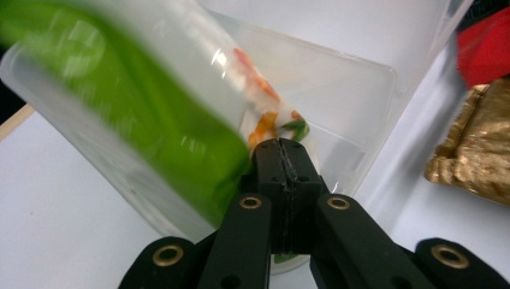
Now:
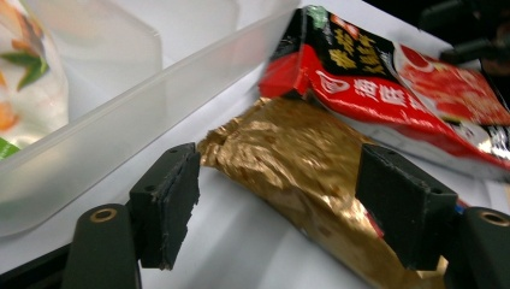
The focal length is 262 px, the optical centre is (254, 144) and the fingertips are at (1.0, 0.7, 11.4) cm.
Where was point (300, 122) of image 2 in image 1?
out of view
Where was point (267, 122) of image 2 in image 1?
[504, 120]
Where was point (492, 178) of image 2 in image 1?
out of view
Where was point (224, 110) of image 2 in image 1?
[421, 107]
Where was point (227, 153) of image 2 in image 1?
[466, 167]
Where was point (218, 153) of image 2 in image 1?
[453, 168]
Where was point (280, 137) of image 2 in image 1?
out of view
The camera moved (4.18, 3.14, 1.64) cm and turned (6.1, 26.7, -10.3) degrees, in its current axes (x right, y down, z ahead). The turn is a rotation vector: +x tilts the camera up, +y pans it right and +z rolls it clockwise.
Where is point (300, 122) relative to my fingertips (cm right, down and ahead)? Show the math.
Same point in image 1: out of view, so can't triangulate
Depth ≈ 15.0 cm
Right of the camera = (x − centre x) × depth / focal length = (300 − 254) × 15.0 / 262 = 2.6 cm
Down from the camera = (y − centre y) × depth / focal length = (122 − 144) × 15.0 / 262 = -1.3 cm
Offset = (right, down, depth) − fingertips = (2.6, -1.3, 15.0) − (1.0, 0.7, 11.4) = (1.6, -2.0, 3.6) cm
Between the fingers? no
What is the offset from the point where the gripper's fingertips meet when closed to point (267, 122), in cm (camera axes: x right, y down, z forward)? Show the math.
Same point in image 1: (504, 120)
Lens distortion: small
Without the rotation = (504, 120) rotated by (-6.1, -26.7, 10.3) degrees = (333, 176)
Parallax in x = 333 − 267 = 66 px
Pixels from centre = 333 − 254 = 79 px
Depth = (focal length × move right − pixels from centre × move ahead) / parallax = (262 × 4.18 − 79 × 1.64) / 66 = (1095.16 − 129.56) / 66 = 965.6 / 66 = 14.6 cm
Right of the camera = (x − centre x) × depth / focal length = (267 − 254) × 14.6 / 262 = 0.7 cm
Down from the camera = (y − centre y) × depth / focal length = (122 − 144) × 14.6 / 262 = -1.2 cm
Offset = (right, down, depth) − fingertips = (0.7, -1.2, 14.6) − (1.0, 0.7, 11.4) = (-0.3, -1.9, 3.2) cm
Between the fingers? no
